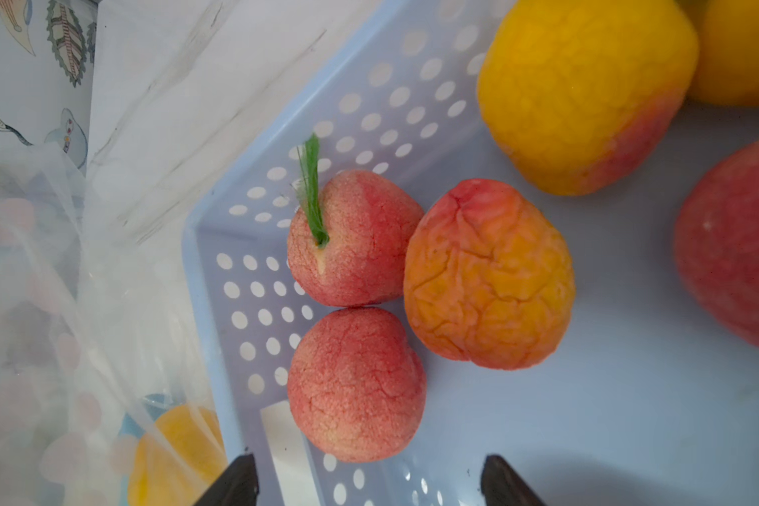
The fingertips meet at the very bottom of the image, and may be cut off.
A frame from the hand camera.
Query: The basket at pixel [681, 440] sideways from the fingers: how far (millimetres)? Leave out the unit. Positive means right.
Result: +114
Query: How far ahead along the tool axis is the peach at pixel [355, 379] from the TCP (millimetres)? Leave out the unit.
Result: 41
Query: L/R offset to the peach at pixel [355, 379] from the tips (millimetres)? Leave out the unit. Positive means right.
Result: -5
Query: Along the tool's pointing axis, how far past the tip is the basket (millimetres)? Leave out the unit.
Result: 24
